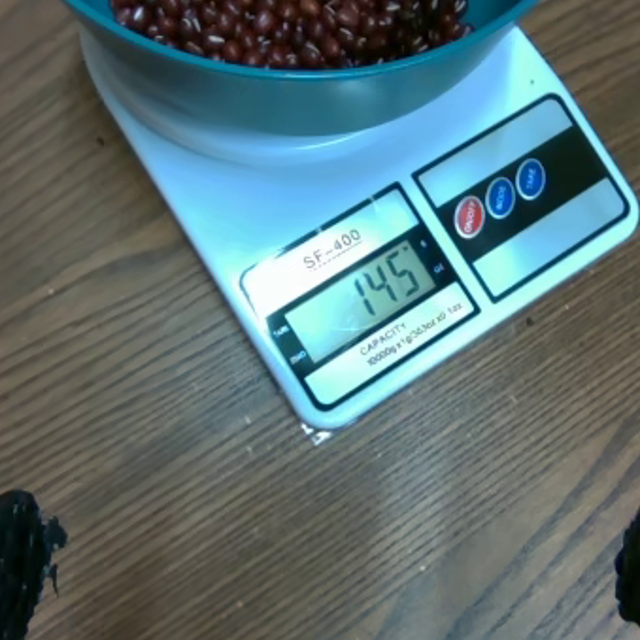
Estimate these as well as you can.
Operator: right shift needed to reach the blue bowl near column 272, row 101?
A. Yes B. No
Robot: B.
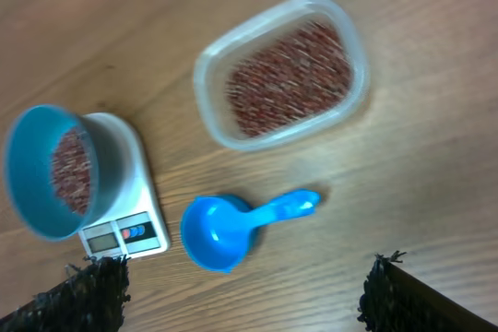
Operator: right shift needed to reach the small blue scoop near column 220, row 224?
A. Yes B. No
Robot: B.
